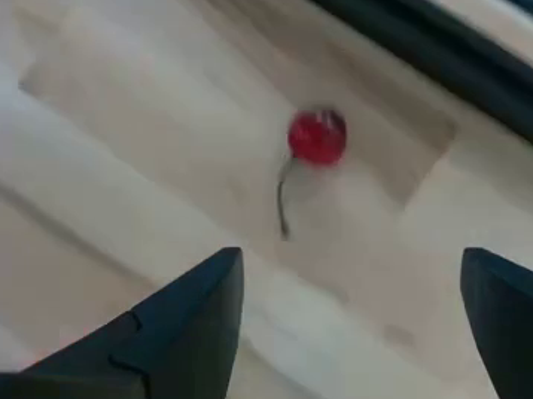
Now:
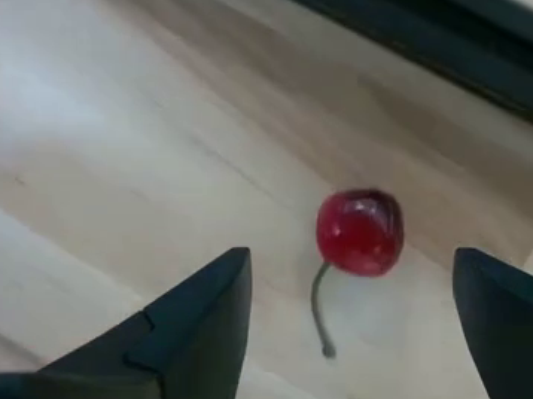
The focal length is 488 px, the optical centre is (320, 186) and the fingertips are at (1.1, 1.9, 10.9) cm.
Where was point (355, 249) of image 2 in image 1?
[314, 142]
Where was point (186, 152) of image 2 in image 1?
[199, 78]
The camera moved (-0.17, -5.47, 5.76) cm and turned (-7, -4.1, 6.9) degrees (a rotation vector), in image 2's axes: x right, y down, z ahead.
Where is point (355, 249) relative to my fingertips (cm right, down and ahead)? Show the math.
Match in image 1: (314, 142)
Lens distortion: small
With the camera's turn undone = (314, 142) rotated by (7, 4.1, -6.9) degrees = (340, 80)
Disparity in y = 80 - 249 = -169 px
Pixels from centre = 80 - 186 = -106 px
Depth = (focal length × move down - pixels from centre × move ahead) / disparity = (488 × (-5.47) - (-106) × 5.76) / (-169) = (-2669.36 - (-610.56)) / (-169) = -2058.8 / (-169) = 12.2 cm
Right of the camera = (x - centre x) × depth / focal length = (355 - 320) × 12.2 / 488 = 0.9 cm
Down from the camera = (y - centre y) × depth / focal length = (249 - 186) × 12.2 / 488 = 1.6 cm
From the fingertips = (right, down, depth) - fingertips = (0.9, 1.6, 12.2) - (1.1, 1.9, 10.9) = (-0.2, -0.3, 1.3) cm
Would closing now pinch that exact spot? maybe
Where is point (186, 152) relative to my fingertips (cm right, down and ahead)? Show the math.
Match in image 1: (199, 78)
Lens distortion: small
With the camera's turn undone = (199, 78) rotated by (7, 4.1, -6.9) degrees = (216, 30)
Disparity in y = 30 - 152 = -122 px
Pixels from centre = 30 - 186 = -156 px
Depth = (focal length × move down - pixels from centre × move ahead) / disparity = (488 × (-5.47) - (-156) × 5.76) / (-122) = (-2669.36 - (-898.56)) / (-122) = -1770.8 / (-122) = 14.5 cm
Right of the camera = (x - centre x) × depth / focal length = (186 - 320) × 14.5 / 488 = -4.0 cm
Down from the camera = (y - centre y) × depth / focal length = (152 - 186) × 14.5 / 488 = -1.0 cm
From the fingertips = (right, down, depth) - fingertips = (-4.0, -1.0, 14.5) - (1.1, 1.9, 10.9) = (-5.1, -2.9, 3.6) cm
Would closing now pinch that exact spot? no
